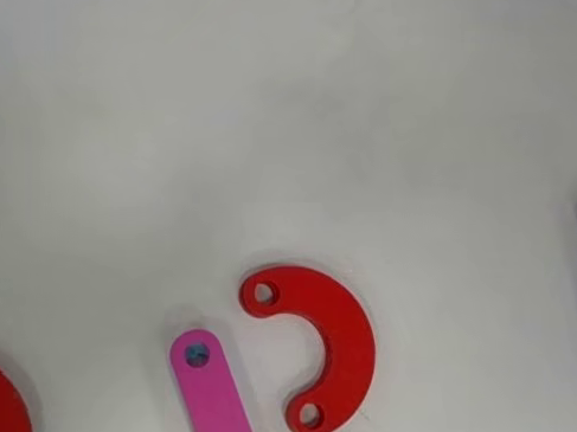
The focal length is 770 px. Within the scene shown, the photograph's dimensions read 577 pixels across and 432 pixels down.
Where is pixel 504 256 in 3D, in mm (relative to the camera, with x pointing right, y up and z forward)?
(92, -18, 335)

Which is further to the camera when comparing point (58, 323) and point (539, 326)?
point (539, 326)

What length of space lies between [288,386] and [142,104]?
127 mm

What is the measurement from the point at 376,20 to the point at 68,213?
158 mm

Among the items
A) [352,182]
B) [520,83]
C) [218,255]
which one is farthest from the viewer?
[520,83]

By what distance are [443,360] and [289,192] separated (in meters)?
0.094

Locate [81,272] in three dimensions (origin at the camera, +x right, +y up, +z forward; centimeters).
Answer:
(-8.0, -2.2, 28.9)

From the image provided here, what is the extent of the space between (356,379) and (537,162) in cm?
13.0

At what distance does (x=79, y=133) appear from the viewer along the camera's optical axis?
300 mm

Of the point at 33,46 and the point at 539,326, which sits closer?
the point at 33,46

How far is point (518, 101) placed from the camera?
352mm

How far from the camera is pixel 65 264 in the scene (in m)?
0.288

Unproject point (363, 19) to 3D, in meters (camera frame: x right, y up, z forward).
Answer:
(0.032, 0.086, 0.341)

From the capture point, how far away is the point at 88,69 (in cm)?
30.6

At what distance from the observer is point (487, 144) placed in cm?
34.4

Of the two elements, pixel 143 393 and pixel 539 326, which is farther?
pixel 539 326

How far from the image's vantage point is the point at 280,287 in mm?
303

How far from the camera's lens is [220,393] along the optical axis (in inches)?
11.08

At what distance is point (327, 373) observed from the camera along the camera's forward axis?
299mm

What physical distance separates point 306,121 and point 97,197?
3.64 inches

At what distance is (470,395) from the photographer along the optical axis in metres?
0.318

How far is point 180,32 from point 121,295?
11.2 cm

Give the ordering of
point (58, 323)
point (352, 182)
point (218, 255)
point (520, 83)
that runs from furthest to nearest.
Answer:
1. point (520, 83)
2. point (352, 182)
3. point (218, 255)
4. point (58, 323)
